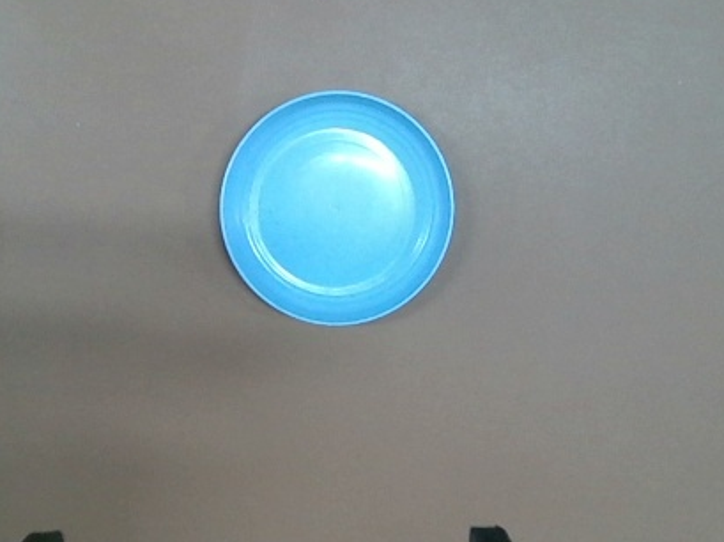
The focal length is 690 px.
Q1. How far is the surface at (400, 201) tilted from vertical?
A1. 89°

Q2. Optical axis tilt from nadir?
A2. 10°

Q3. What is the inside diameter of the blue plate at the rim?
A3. 18 centimeters

